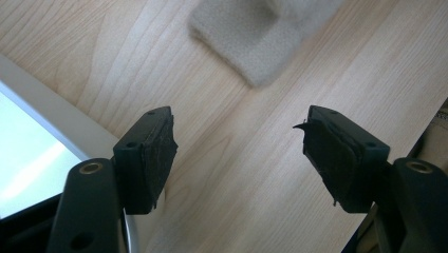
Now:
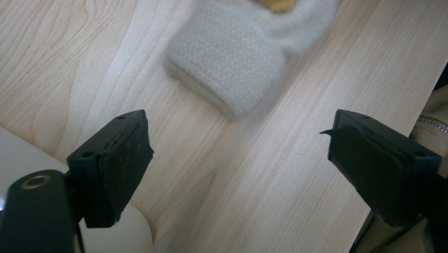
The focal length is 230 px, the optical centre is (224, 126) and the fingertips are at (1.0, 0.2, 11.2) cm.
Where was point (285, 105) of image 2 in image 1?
[306, 78]
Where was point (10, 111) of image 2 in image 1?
[36, 59]
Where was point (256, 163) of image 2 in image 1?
[272, 132]
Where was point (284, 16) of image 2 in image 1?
out of view
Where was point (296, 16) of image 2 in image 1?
out of view
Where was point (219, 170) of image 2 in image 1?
[235, 135]
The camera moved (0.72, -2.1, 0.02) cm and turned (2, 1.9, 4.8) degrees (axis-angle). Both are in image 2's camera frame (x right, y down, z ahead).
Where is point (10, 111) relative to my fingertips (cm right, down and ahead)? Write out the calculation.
In image 1: (36, 59)
Lens distortion: small
Corrected for the turn = (36, 59) rotated by (-2, -1.9, -4.8) degrees = (20, 82)
Parallax in y = 82 - 111 = -29 px
Pixels from centre = 82 - 126 = -44 px
Depth = (focal length * move down - pixels from centre * move ahead) / parallax = (230 * (-2.1) - (-44) * 0.02) / (-29) = (-483 - (-0.88)) / (-29) = -482.12 / (-29) = 16.6 cm
Right of the camera ~ -15.6 cm
Down from the camera ~ -1.1 cm
From the fingertips = (right, down, depth) - fingertips = (-15.6, -1.1, 16.6) - (1.0, 0.2, 11.2) = (-16.6, -1.3, 5.4) cm
If I closed now, would that point be between the fingertips? no
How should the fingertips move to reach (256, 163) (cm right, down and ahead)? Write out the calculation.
In image 1: (272, 132)
Lens distortion: small
Corrected for the turn = (272, 132) rotated by (-2, -1.9, -4.8) degrees = (265, 136)
Parallax in y = 136 - 163 = -27 px
Pixels from centre = 136 - 126 = 10 px
Depth = (focal length * move down - pixels from centre * move ahead) / parallax = (230 * (-2.1) - 10 * 0.02) / (-27) = (-483 - 0.2) / (-27) = -483.2 / (-27) = 17.9 cm
Right of the camera = (x - centre x) * depth / focal length = (256 - 224) * 17.9 / 230 = 2.5 cm
Down from the camera = (y - centre y) * depth / focal length = (163 - 126) * 17.9 / 230 = 2.9 cm
From the fingertips = (right, down, depth) - fingertips = (2.5, 2.9, 17.9) - (1.0, 0.2, 11.2) = (1.5, 2.7, 6.7) cm
If I closed now, would that point be between the fingertips? no
